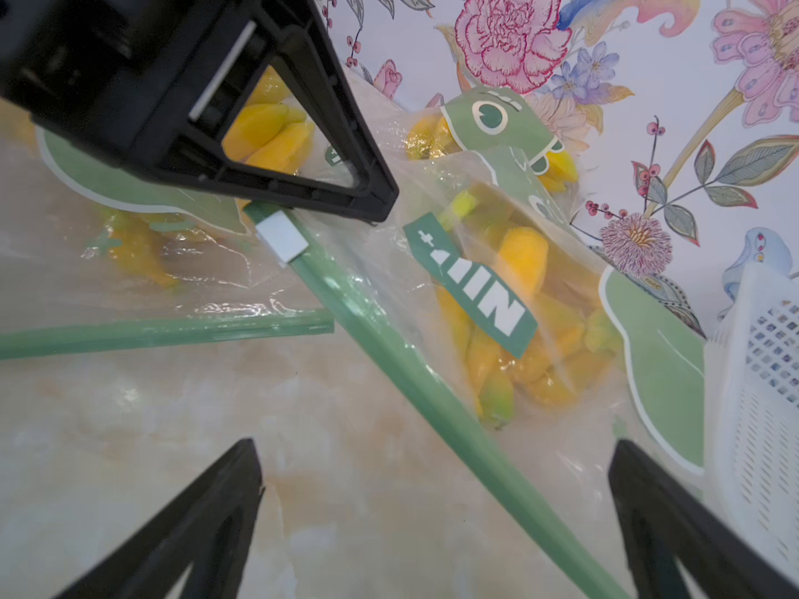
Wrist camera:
### Tell me the along-axis distance from the gripper's tips to the bag near column 126, row 262.
6.5 inches.

